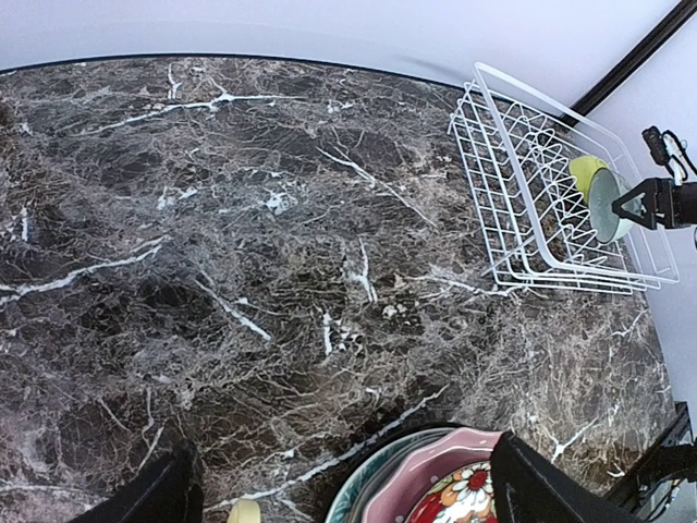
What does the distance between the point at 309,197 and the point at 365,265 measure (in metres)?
0.093

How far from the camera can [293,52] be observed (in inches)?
19.79

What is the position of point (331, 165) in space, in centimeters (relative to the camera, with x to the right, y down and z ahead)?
(-0.9, -11.3, 42.2)

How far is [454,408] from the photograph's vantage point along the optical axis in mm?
350

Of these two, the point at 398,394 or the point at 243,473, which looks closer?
the point at 243,473

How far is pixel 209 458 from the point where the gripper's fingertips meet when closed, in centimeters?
22.4

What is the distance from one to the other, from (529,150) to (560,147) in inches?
5.36

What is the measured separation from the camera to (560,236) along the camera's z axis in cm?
52.8

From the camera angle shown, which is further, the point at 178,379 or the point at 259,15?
the point at 259,15

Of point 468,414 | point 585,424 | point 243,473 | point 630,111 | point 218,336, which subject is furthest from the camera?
point 630,111

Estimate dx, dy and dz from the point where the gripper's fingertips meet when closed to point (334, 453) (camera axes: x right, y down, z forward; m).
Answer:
(-0.006, 0.111, 0.203)

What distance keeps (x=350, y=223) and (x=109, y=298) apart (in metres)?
0.251

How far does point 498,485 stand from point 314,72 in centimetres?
52.7

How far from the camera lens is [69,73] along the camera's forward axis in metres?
0.352

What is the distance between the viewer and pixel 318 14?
1.468 ft

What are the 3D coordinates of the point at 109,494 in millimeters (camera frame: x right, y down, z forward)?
(-183, 184, 218)

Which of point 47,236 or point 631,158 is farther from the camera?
point 631,158

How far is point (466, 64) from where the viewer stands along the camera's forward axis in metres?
0.586

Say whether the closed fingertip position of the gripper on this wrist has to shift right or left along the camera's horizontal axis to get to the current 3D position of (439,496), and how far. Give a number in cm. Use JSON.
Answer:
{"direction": "right", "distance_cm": 7.6}

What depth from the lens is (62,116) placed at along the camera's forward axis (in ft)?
1.078

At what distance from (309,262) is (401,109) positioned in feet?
0.962

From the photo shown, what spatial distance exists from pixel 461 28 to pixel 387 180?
324 mm

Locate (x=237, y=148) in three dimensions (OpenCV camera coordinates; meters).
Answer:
(-0.112, -0.125, 0.388)

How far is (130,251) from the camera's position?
305 mm

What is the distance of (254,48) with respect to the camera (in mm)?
478

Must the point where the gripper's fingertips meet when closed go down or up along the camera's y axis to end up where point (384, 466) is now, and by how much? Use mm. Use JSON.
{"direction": "down", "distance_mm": 104}

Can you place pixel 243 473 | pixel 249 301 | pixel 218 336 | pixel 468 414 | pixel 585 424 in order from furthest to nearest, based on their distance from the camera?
pixel 585 424
pixel 468 414
pixel 249 301
pixel 218 336
pixel 243 473
